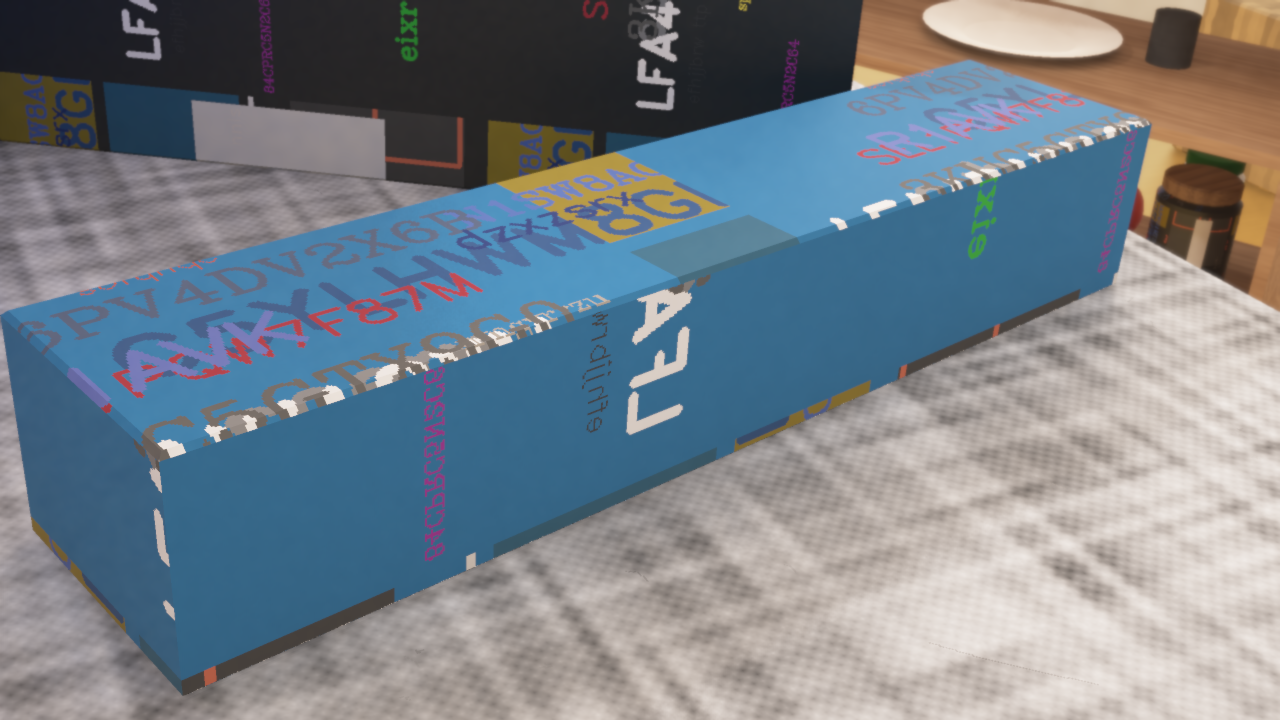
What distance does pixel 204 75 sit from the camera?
33.9 cm

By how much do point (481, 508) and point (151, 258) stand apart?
121 mm

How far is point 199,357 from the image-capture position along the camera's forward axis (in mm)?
198

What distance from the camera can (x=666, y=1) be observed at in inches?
12.55

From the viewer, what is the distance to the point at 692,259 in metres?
0.233

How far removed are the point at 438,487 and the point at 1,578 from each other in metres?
0.062

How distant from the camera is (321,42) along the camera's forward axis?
0.332 meters

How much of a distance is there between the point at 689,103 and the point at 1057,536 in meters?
0.133

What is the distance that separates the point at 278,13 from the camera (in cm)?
33.0

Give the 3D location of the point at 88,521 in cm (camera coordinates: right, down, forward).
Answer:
(-7.2, 2.1, 20.2)

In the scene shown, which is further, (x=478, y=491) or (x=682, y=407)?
(x=682, y=407)

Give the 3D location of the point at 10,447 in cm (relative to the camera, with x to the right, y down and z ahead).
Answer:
(-9.8, 1.4, 24.2)

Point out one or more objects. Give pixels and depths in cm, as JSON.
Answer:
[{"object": "box", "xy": [536, 349], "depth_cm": 21.2}]

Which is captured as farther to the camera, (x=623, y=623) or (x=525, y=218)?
(x=525, y=218)

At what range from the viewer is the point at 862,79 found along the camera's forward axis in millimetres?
2679

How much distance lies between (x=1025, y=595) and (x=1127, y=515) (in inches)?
1.21

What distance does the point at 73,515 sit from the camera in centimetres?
20.6

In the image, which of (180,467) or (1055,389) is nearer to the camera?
(180,467)
